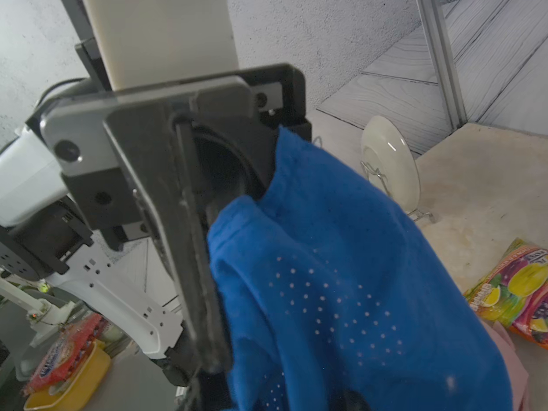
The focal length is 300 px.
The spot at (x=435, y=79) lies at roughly 72 cm from the camera.
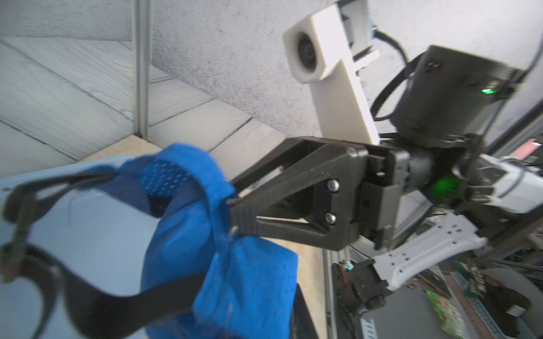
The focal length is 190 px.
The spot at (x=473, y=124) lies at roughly 15 cm from the camera.
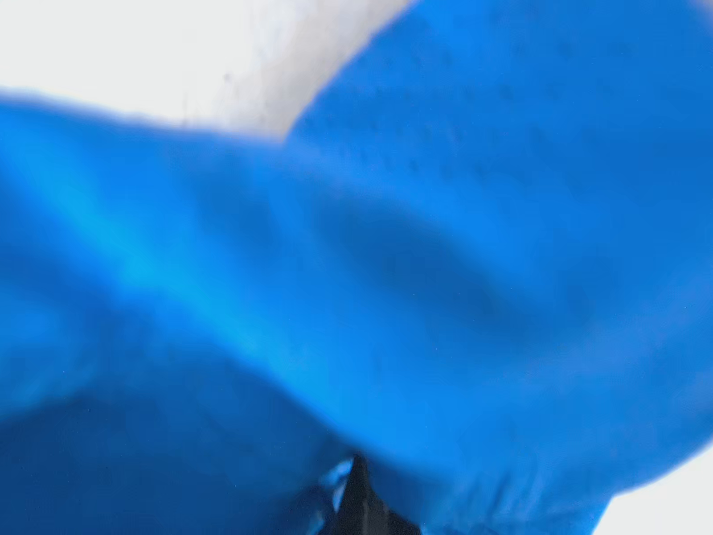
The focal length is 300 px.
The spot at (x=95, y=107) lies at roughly 7 cm from the camera.
